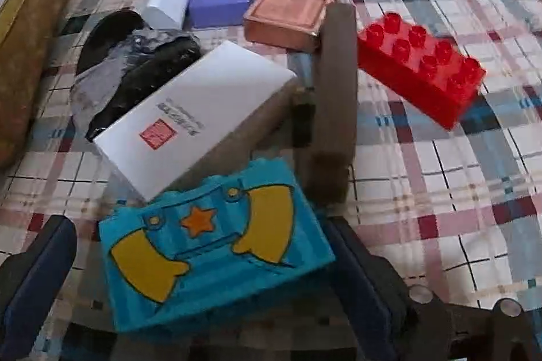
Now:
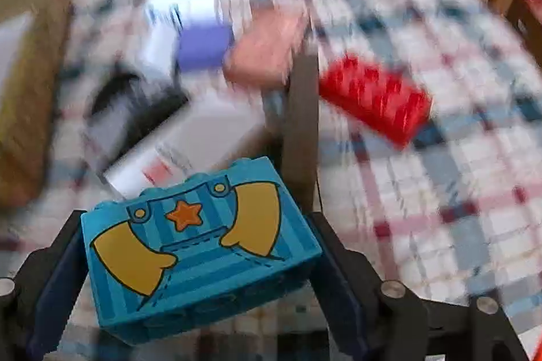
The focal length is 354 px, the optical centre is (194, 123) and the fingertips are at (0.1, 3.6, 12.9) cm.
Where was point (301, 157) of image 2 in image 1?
[335, 132]
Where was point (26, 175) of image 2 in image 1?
[7, 135]
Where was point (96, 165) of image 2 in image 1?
[87, 125]
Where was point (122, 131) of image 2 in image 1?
[119, 83]
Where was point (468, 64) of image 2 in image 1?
[517, 44]
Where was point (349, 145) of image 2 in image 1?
[390, 121]
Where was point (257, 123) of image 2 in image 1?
[282, 87]
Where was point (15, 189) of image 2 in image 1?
out of view
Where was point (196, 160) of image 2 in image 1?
[207, 124]
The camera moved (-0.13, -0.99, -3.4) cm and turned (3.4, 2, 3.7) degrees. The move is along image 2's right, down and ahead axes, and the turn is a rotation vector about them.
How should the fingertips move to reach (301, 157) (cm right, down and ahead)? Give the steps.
In image 1: (335, 132)
Lens distortion: too large to triangulate
Estimated depth ≈ 15.7 cm
Right of the camera ≈ 4.9 cm
Down from the camera ≈ 1.6 cm
From the fingertips = (right, down, depth) - fingertips = (4.9, 1.6, 15.7) - (0.1, 3.6, 12.9) = (4.8, -2.0, 2.8) cm
Is that point where the fingertips would close? no
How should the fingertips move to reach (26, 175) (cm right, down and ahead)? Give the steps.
In image 1: (7, 135)
Lens distortion: too large to triangulate
Estimated depth ≈ 19.0 cm
Right of the camera ≈ -9.9 cm
Down from the camera ≈ 3.1 cm
From the fingertips = (right, down, depth) - fingertips = (-9.9, 3.1, 19.0) - (0.1, 3.6, 12.9) = (-10.0, -0.5, 6.1) cm
Is that point where the fingertips would close? no
